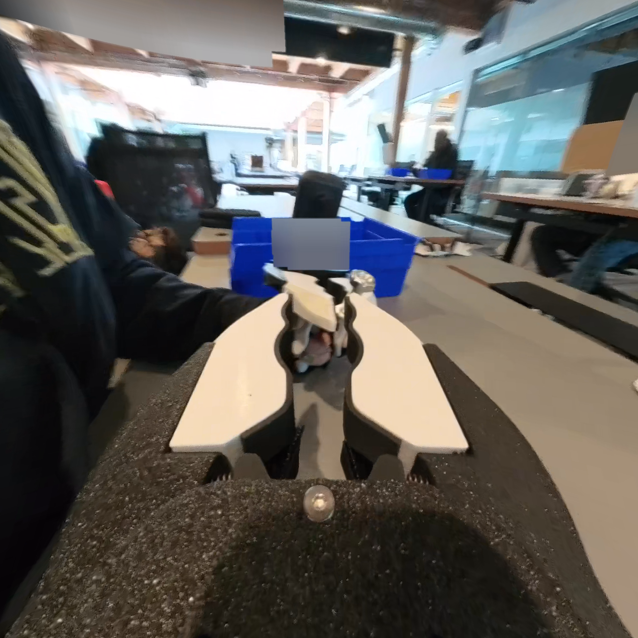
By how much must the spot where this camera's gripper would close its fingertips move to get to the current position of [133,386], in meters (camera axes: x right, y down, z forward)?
(-0.183, 0.078, 0.122)

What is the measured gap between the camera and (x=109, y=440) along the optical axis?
0.699 feet

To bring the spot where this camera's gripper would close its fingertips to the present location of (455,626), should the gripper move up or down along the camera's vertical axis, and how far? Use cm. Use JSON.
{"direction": "down", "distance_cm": 5.2}

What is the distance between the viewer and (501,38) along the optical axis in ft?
13.162

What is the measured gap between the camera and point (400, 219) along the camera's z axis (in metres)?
1.064

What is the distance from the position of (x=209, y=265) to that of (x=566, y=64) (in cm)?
553.8

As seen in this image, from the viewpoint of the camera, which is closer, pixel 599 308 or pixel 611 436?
pixel 611 436

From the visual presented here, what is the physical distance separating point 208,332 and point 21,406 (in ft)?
0.495

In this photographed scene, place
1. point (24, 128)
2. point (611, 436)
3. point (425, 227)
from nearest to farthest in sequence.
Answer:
1. point (24, 128)
2. point (611, 436)
3. point (425, 227)

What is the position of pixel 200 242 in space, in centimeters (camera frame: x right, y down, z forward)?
(-28.3, -18.4, 64.0)

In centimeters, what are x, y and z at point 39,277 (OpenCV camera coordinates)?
(-17.0, -2.5, 16.3)

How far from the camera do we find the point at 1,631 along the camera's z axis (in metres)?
0.124

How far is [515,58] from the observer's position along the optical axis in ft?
13.081

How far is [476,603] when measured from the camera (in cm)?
3.8

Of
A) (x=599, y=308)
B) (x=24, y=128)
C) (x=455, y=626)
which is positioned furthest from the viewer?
(x=599, y=308)

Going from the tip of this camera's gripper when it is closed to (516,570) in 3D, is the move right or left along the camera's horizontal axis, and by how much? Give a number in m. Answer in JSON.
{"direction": "right", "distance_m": 0.030}

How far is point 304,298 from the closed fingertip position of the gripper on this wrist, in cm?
3.1

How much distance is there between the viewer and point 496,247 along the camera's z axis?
368.2 cm

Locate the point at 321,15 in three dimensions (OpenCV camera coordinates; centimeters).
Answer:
(3.3, -405.6, 357.3)

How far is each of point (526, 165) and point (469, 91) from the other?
1820 mm

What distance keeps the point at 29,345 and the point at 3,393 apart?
0.031 meters

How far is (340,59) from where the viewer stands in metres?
4.242

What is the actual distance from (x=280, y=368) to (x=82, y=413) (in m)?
0.186

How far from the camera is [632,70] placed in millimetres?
1234

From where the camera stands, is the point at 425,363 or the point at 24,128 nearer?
the point at 425,363

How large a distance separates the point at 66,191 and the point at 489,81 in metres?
6.440

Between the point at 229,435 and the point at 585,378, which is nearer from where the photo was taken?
the point at 229,435
